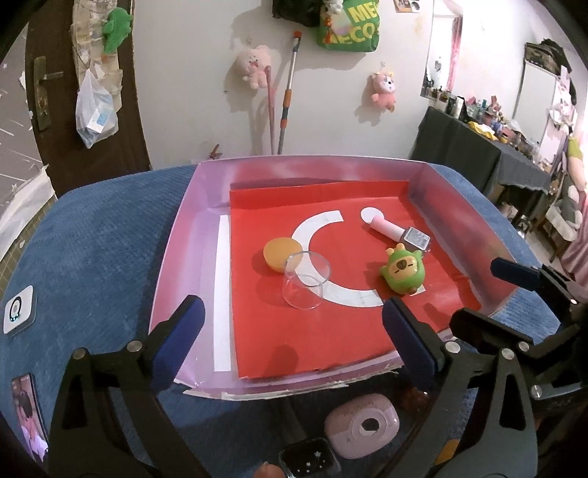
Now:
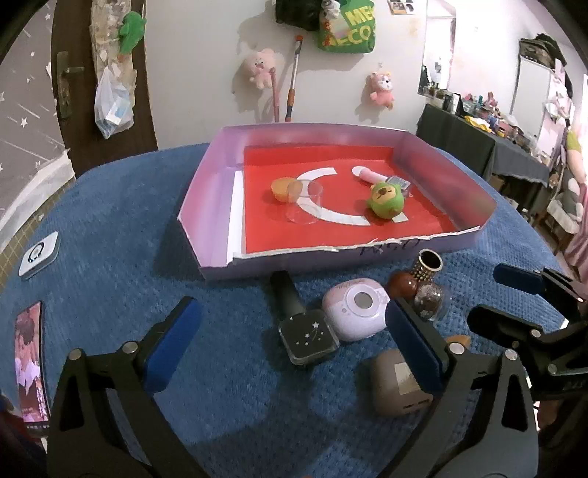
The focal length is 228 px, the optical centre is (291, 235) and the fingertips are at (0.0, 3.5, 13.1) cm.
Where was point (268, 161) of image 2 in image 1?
[260, 204]
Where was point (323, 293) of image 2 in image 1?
[326, 412]
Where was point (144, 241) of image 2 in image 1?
[119, 321]
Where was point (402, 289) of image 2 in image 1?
[412, 403]
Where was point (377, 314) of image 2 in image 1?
[382, 437]
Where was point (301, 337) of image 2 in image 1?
[302, 465]
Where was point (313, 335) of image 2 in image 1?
[314, 464]
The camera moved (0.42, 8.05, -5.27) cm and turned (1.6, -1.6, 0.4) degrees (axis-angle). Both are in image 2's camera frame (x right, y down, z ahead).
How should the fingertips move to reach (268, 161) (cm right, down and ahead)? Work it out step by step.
In image 1: (260, 204)
Lens distortion: small
Without the rotation = (260, 204) rotated by (-1.6, 1.6, -0.4) degrees = (266, 211)
Disparity in y = 211 - 161 = 50 px
Pixels from centre = 211 - 235 = -24 px
Depth = (focal length × move down - pixels from centre × move ahead) / disparity = (228 × 8.05 - (-24) × (-5.27)) / 50 = (1835.4 - 126.48) / 50 = 1708.92 / 50 = 34.2 cm
Right of the camera ≈ -3.7 cm
Down from the camera ≈ -11.5 cm
Offset = (right, down, depth) - fingertips = (-3.7, -11.5, 34.2) - (0.0, 3.5, 13.1) = (-3.7, -15.0, 21.1) cm
Between the fingers? no
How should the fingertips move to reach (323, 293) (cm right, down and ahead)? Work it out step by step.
In image 1: (326, 412)
Lens distortion: too large to triangulate
Depth ≈ 17.9 cm
Right of the camera ≈ 2.6 cm
Down from the camera ≈ 4.7 cm
Offset = (right, down, depth) - fingertips = (2.6, 4.7, 17.9) - (0.0, 3.5, 13.1) = (2.6, 1.2, 4.8) cm
Between the fingers? no
